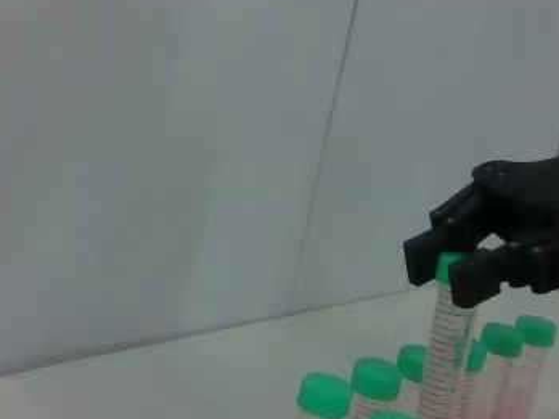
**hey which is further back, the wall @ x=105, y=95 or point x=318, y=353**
point x=318, y=353

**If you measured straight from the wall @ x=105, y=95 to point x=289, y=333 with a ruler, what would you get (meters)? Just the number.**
0.268

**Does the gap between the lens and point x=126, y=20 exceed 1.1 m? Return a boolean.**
False

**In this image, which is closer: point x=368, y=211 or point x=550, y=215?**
point x=550, y=215

